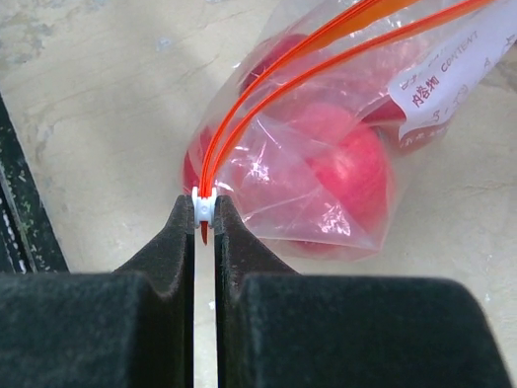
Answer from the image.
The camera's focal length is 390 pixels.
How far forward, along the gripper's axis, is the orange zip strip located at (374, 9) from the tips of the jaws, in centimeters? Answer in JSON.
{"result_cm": 4.7}

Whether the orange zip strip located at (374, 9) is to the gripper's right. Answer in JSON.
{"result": true}

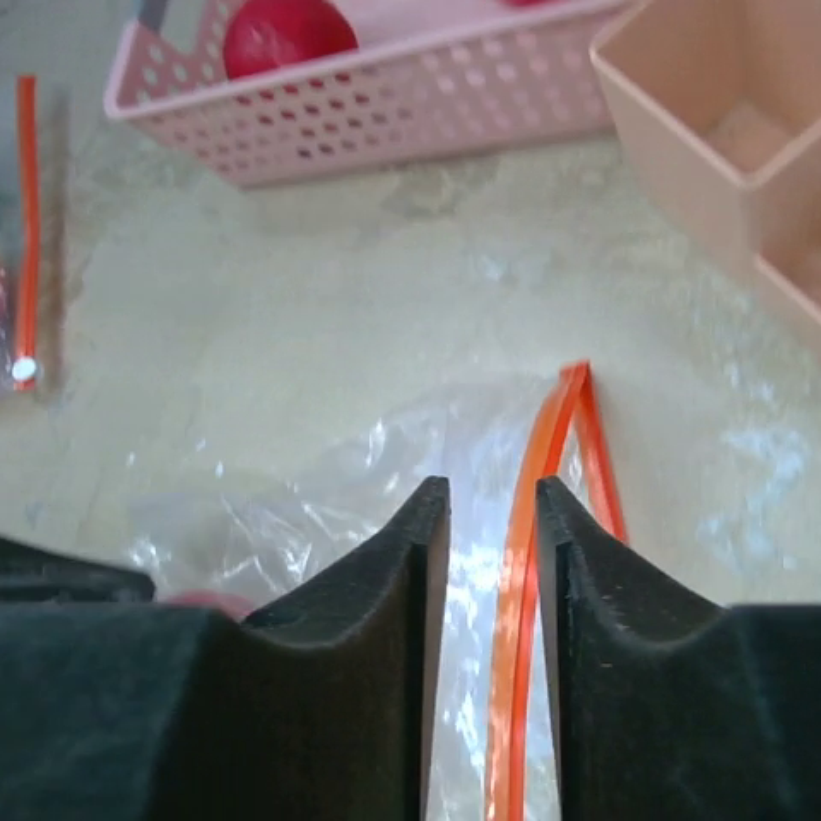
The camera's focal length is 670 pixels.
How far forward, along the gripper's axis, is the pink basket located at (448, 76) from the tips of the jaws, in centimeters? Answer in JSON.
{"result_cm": 22.2}

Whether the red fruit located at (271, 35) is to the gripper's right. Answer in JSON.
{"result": false}

